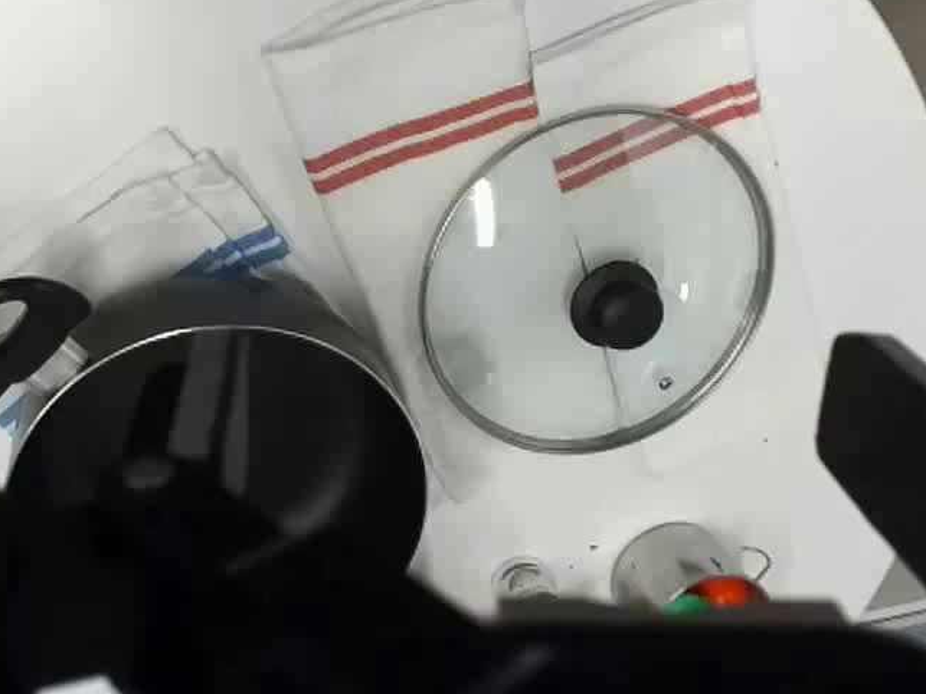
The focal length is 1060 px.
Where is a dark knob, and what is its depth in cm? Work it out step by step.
Pixel: (614, 308)
Endpoints: (571, 305), (661, 305)
Size in the image = 661 - 571 = 90 px
Real size ≈ 5.7 cm
Depth = focal length × real size / size in the image = 1060 × 5.7 / 90 = 67.1 cm
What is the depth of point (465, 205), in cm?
67.8
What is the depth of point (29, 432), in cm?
57.0
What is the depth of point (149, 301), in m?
0.62
